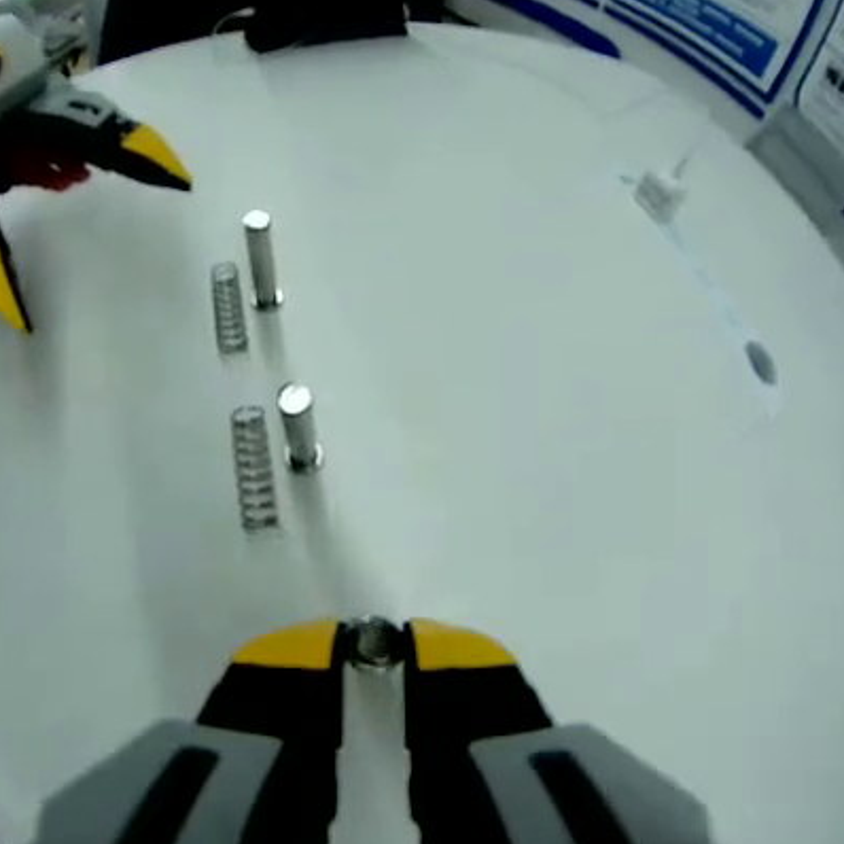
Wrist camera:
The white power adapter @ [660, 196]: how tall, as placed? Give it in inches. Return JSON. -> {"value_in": 1.5}
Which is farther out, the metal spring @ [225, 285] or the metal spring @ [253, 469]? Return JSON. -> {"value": "metal spring @ [225, 285]"}
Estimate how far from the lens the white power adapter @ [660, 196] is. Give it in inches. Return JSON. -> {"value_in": 11.5}
